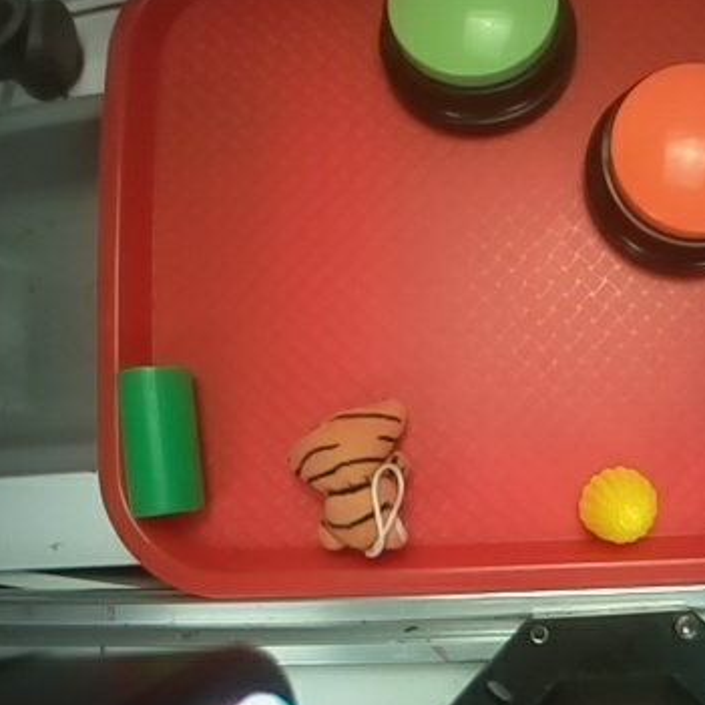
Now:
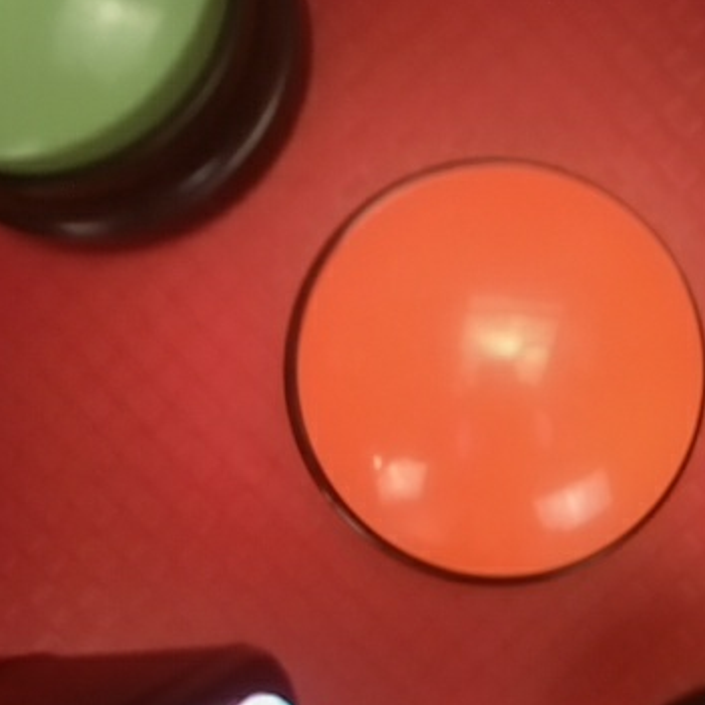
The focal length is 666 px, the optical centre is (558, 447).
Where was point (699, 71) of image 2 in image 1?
out of view
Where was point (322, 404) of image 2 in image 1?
[622, 167]
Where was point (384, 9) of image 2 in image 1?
[607, 20]
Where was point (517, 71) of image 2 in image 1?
[673, 42]
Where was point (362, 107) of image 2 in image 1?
[602, 65]
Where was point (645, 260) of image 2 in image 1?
out of view
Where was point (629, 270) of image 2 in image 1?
out of view
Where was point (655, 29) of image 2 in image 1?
out of view
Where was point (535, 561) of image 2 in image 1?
out of view
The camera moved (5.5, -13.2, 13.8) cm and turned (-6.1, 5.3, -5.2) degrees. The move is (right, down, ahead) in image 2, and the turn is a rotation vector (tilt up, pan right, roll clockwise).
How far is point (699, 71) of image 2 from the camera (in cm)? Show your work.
In image 1: out of view, so can't triangulate
Estimated depth ≈ 15.2 cm
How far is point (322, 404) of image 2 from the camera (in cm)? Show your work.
In image 1: (622, 167)
Lens distortion: small
With the camera's turn undone = (622, 167) rotated by (6.1, -5.3, 5.2) degrees = (591, 86)
Shift in y = 86 - 404 = -318 px
Pixels from centre = 86 - 447 = -361 px
Depth = (focal length * move down - pixels from centre * move ahead) / shift = (666 * (-13.2) - (-361) * 13.8) / (-318) = (-8791.2 - (-4981.8)) / (-318) = -3809.4 / (-318) = 12.0 cm
